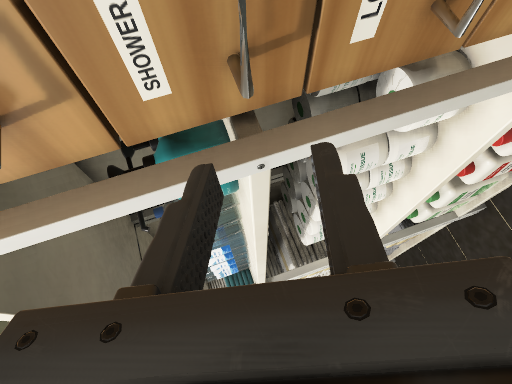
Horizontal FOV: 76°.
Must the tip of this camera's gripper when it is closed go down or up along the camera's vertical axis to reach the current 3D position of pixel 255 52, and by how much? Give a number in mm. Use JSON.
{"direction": "up", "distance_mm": 93}

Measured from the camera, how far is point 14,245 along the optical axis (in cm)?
28.6

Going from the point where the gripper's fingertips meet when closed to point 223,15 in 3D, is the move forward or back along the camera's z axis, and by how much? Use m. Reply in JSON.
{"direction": "forward", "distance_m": 0.051}

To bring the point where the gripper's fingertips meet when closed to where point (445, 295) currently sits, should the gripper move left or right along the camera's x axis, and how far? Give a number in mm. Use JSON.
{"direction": "right", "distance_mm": 30}

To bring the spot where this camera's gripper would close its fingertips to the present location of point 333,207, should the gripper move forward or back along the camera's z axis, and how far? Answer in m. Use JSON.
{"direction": "back", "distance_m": 0.049}

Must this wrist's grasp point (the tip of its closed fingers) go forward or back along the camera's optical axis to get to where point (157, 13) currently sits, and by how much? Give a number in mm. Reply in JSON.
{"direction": "forward", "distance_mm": 35}

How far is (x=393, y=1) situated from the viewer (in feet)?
0.793

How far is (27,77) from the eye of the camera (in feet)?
0.647

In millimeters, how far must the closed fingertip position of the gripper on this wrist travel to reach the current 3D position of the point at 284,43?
134

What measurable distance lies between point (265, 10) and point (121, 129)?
5.62 inches

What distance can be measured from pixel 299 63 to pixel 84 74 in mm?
159

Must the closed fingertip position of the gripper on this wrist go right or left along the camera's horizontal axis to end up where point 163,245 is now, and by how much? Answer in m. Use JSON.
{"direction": "left", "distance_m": 0.035}

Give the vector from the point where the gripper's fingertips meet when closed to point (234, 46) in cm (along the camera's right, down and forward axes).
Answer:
(-1.9, -9.3, 7.5)

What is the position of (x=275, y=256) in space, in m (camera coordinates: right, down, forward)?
(0.097, 0.321, 1.619)

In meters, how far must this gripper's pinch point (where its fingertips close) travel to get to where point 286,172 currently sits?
0.799

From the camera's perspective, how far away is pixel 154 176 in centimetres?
29.3

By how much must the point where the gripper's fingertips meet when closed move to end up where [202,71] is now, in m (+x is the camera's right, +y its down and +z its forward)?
(-0.043, -0.079, 0.084)

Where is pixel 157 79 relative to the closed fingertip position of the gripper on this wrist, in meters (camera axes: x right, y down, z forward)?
(-0.074, -0.070, 0.077)

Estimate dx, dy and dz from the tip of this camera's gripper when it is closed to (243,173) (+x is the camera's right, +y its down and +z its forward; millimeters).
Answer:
(-16, -8, 159)

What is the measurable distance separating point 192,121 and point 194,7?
104 mm
